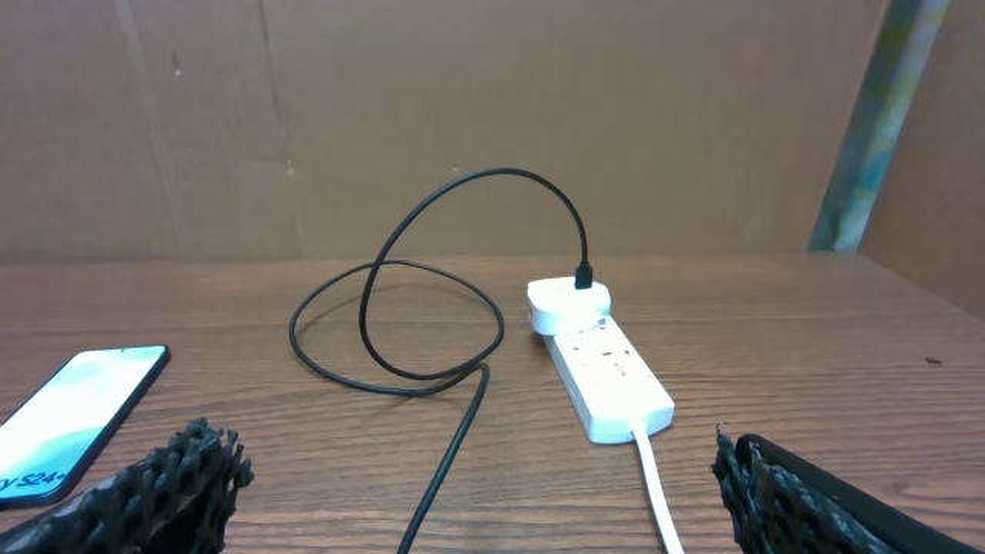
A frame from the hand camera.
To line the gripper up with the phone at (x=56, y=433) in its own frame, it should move 29.5 centimeters to the left and 16.6 centimeters down.
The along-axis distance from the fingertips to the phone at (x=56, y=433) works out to 18.7 centimeters.
